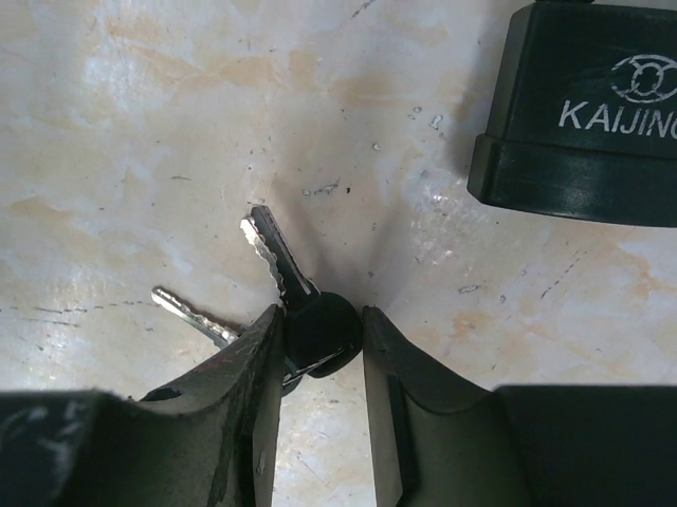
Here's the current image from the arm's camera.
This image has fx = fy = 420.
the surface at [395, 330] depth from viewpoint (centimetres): 11.5
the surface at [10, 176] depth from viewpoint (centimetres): 13.4
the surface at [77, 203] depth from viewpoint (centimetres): 13.8
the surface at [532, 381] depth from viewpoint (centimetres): 16.2
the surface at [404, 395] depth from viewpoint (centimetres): 7.3
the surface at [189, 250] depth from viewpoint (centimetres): 14.3
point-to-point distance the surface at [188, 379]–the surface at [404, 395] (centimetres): 4.3
